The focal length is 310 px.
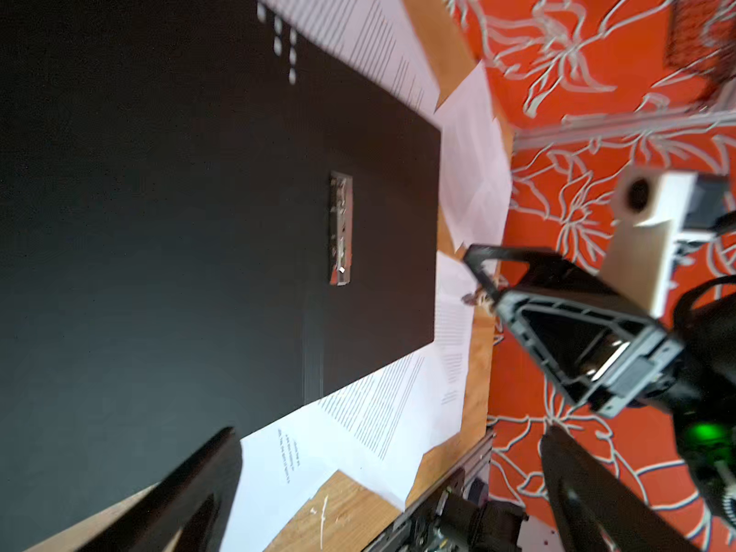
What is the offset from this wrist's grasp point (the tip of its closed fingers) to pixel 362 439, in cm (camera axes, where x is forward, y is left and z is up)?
(27.0, 1.1, -12.9)

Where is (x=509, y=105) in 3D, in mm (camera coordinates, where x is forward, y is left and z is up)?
(703, -338, 379)

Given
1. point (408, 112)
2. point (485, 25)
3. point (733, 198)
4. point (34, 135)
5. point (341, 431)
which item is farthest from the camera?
point (733, 198)

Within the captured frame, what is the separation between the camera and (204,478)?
0.076 m

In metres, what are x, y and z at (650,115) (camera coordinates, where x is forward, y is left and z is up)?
(0.634, -0.627, 0.333)

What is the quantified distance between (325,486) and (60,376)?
0.246 meters

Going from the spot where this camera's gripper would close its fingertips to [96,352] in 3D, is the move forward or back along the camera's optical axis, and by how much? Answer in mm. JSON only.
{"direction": "forward", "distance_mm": 81}

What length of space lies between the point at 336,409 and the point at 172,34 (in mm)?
309

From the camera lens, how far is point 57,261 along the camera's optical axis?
0.162 metres

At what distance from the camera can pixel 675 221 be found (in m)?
0.189

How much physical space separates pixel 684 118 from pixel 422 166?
63.9 centimetres

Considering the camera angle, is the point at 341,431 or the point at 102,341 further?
the point at 341,431

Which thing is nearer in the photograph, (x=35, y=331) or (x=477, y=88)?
(x=35, y=331)

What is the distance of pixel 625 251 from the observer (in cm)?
21.8

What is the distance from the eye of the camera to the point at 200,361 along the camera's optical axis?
218 mm

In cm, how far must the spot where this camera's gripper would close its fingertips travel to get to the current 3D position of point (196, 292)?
17.1

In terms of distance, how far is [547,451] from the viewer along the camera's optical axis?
91mm

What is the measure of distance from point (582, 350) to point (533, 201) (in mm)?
705

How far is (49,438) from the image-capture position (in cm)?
16.6

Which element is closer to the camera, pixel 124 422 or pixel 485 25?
pixel 124 422

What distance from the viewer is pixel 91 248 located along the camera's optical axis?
0.171 m

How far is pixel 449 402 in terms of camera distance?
21.90 inches

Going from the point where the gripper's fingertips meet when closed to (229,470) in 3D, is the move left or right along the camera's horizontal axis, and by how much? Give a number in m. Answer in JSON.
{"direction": "left", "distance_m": 0.043}

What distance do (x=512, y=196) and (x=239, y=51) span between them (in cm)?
78.5

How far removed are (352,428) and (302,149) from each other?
0.276 meters

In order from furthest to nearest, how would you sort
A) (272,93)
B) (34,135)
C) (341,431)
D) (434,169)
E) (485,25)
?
(485,25), (434,169), (341,431), (272,93), (34,135)

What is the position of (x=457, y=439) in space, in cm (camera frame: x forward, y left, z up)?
(60.4, -17.9, -30.0)
